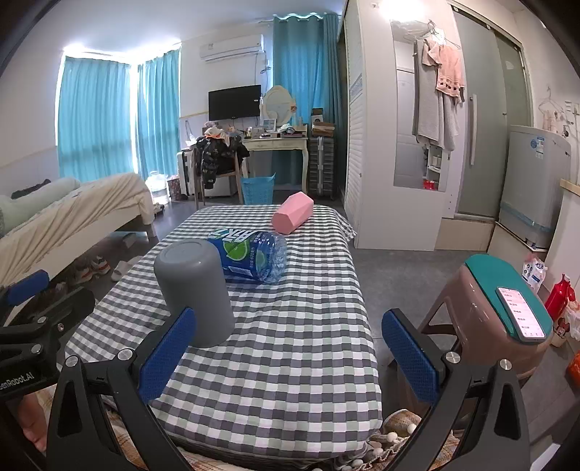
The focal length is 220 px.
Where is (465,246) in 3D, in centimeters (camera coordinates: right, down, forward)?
(135.6, 2.8, 134.2)

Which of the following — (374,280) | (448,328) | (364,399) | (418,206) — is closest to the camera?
(364,399)

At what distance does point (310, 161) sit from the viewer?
7.532ft

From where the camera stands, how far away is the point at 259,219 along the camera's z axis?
21.17 inches

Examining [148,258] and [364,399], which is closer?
[364,399]

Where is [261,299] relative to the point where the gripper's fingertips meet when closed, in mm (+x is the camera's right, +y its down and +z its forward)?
(-38, 36, 155)

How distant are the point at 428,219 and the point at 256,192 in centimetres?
150.6

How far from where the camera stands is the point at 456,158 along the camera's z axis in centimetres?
108.3

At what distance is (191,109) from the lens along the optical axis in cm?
252.3

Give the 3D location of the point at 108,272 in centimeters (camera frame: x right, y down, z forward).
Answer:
(-124.2, 20.3, 115.5)

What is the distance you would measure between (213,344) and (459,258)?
1.683 meters

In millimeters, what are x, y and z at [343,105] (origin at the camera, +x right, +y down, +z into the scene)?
(631, -1615, 2225)

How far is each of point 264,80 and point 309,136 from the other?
99.9 cm

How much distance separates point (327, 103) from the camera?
230.1 cm

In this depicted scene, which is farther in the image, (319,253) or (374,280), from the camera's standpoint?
(374,280)

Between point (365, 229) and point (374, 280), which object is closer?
point (374, 280)

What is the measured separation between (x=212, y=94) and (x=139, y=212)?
1.931 metres

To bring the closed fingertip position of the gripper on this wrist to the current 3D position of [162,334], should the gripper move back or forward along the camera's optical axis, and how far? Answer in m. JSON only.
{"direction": "back", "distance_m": 0.052}

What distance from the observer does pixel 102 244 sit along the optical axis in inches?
61.07

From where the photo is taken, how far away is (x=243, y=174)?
2.383 m

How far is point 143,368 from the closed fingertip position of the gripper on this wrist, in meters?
0.090

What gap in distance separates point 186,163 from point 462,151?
2.839 meters

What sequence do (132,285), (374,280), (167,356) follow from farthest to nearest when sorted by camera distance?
(374,280), (132,285), (167,356)

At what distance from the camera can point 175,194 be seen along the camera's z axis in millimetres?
2684

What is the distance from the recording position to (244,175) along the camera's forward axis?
2405 mm

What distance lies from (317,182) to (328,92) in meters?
1.171

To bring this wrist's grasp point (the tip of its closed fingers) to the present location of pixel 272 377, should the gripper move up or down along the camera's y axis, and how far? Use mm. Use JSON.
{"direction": "down", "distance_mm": 88}
